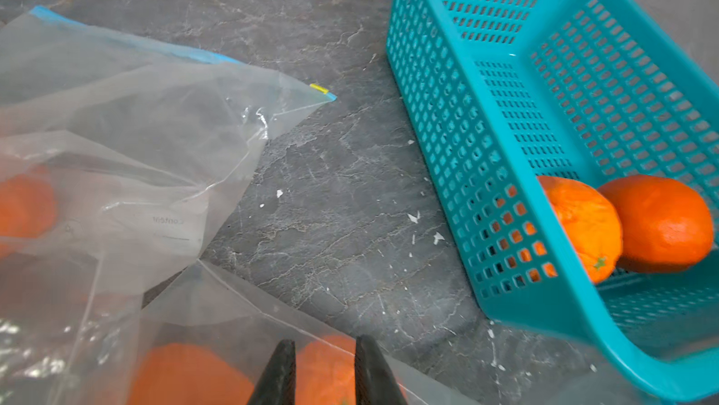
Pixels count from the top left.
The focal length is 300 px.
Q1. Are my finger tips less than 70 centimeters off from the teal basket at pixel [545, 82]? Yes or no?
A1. yes

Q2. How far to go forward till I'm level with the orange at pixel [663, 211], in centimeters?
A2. 12.6

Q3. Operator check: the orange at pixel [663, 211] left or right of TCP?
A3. right

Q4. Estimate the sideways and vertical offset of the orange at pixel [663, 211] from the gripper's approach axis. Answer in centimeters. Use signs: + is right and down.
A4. [24.5, 2.7]

